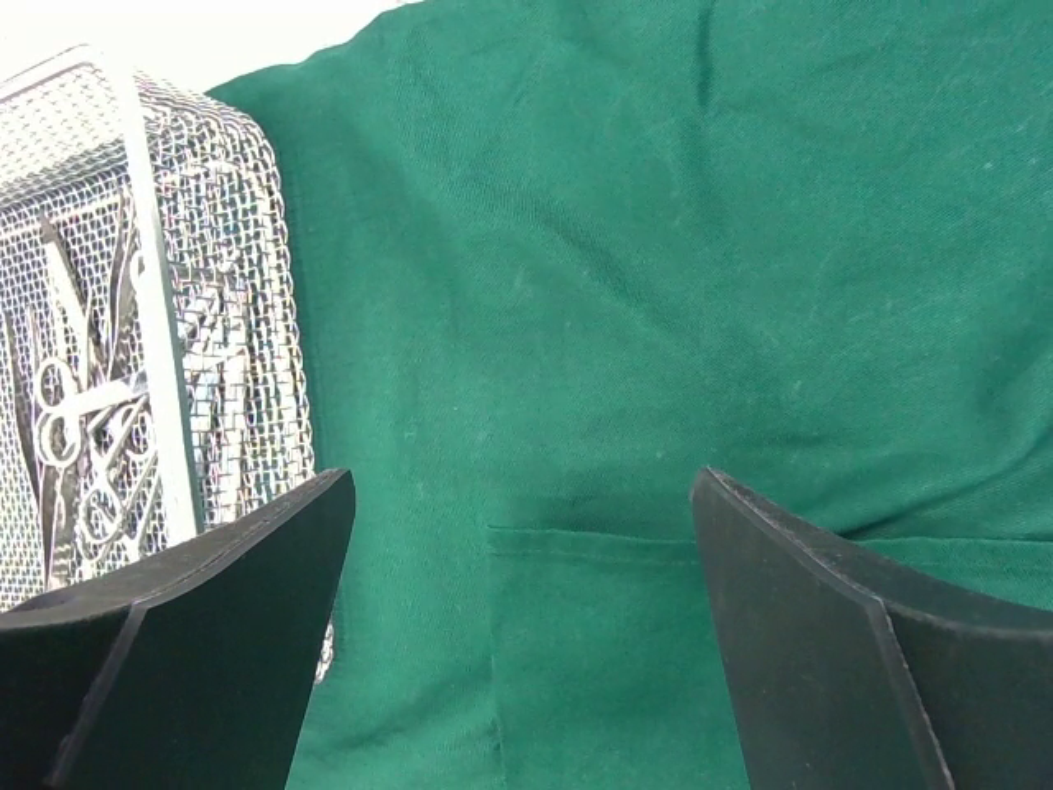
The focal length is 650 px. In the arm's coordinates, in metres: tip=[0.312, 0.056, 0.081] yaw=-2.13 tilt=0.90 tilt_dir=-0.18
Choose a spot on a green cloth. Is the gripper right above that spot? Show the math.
Green cloth: at (619, 246)
Going straight down, the gripper lands at: (609, 452)
Gap right in the picture ≈ 0.003 m
Gap up in the picture ≈ 0.065 m
Picture right, in the arm's axes = (cos(yaw), sin(yaw)) = (cos(-2.13), sin(-2.13)) = (-0.531, -0.848)
Picture up, in the arm's axes = (-sin(yaw), cos(yaw)) = (0.848, -0.531)
Move = gap right · picture right + gap up · picture up = 0.003 · (-0.531, -0.848) + 0.065 · (0.848, -0.531) = (0.054, -0.037) m
Target = tip + move = (0.312, 0.056) + (0.054, -0.037) = (0.366, 0.019) m
Length of the move = √(0.054² + (-0.037)²) = 0.065 m
Lined up (within 0.02 m)? 0.065 ≥ 0.02, so no
